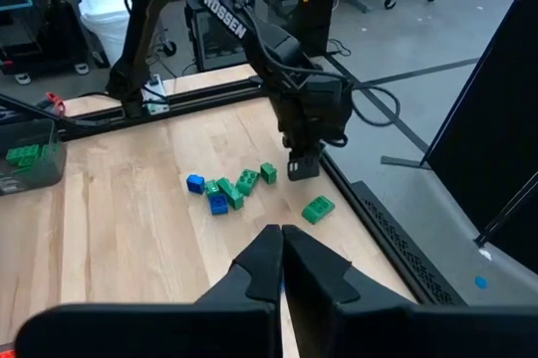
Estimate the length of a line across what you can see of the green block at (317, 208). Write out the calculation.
True size ≈ 5.9 cm
Opposite edges: (306, 218), (329, 199)
Size in the image = √((329 - 306)² + (218 - 199)²) = 30 px
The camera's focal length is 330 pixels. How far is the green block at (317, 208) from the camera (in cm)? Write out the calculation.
Distance from the camera = focal length · true size / size in the image = 330 · 5.9 / 30 = 64.9 cm
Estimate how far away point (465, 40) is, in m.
3.014
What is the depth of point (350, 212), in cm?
62.5
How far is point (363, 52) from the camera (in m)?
2.895
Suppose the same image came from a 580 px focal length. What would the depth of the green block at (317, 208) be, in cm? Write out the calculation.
Distance from the camera = focal length · true size / size in the image = 580 · 5.9 / 30 = 114.1 cm
